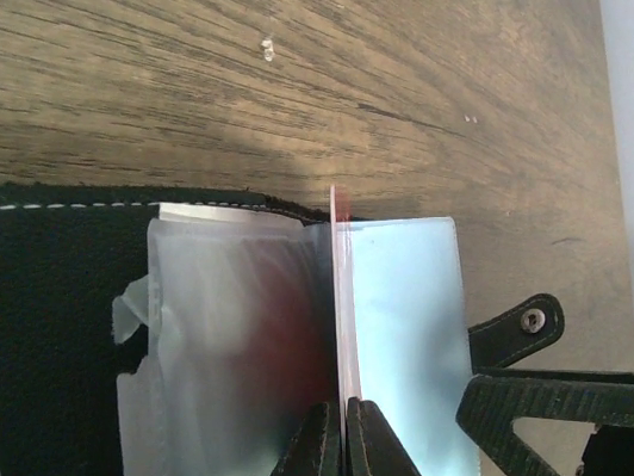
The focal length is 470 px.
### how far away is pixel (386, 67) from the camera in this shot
around 17.2 centimetres

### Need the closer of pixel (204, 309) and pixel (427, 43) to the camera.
pixel (204, 309)

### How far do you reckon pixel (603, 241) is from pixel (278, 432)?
around 37.9 centimetres

